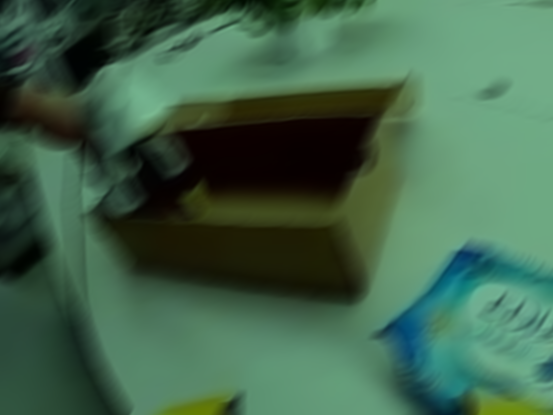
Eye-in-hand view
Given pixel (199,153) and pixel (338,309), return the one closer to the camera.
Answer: That would be pixel (338,309).
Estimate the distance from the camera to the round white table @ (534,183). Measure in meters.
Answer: I'd estimate 0.343 m.
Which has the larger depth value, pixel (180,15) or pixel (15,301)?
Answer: Farther: pixel (180,15)
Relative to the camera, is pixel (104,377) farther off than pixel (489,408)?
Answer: Yes
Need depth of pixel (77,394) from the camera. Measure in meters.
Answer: The depth is 0.324 m.
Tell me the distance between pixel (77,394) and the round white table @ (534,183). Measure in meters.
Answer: ~0.498 m
